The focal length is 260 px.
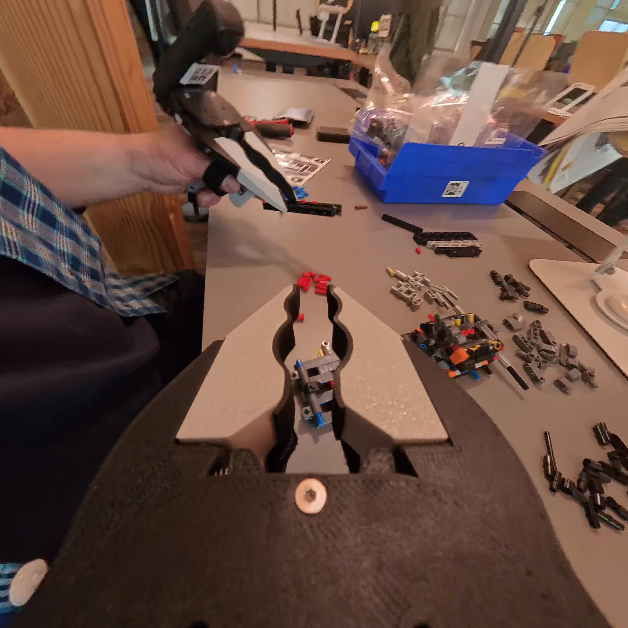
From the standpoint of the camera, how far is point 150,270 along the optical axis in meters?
0.739

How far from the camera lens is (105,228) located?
632 millimetres

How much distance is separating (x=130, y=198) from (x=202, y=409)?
2.335ft

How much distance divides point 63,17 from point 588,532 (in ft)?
2.786

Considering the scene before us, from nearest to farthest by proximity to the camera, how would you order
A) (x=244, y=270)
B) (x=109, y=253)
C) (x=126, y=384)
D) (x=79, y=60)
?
(x=126, y=384) < (x=244, y=270) < (x=79, y=60) < (x=109, y=253)

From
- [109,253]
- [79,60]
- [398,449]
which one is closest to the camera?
[398,449]

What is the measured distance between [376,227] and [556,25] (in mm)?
7792

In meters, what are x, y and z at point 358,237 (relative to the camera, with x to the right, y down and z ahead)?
(0.069, -0.117, 0.403)

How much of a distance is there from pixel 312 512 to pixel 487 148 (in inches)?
22.31

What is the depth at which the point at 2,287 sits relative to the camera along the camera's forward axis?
17.8 cm

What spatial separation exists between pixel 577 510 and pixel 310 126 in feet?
3.121

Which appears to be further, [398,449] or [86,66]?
[86,66]

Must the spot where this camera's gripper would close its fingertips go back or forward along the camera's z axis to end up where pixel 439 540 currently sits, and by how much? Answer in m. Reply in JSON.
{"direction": "back", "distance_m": 0.108}

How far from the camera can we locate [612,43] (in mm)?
1333

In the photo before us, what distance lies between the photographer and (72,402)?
0.189 m

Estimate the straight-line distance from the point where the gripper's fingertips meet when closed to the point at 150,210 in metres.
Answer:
0.654

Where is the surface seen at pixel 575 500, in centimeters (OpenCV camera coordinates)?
(19.1, 13.6, 19.2)

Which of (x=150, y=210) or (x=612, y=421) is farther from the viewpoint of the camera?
(x=150, y=210)

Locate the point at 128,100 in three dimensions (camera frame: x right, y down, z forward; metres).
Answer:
(-0.342, -0.394, 0.485)

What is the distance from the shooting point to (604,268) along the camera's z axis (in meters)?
0.367

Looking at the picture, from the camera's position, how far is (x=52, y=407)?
17.6 cm

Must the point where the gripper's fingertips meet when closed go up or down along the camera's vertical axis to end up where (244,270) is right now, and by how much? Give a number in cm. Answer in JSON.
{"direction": "up", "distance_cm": 3.8}

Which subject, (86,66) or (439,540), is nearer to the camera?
(439,540)

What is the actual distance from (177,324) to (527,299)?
0.478m

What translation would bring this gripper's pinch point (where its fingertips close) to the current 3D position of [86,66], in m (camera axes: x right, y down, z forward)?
(-0.378, -0.396, 0.285)

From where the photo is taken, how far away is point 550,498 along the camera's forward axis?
192mm

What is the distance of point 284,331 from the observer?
3.95 inches
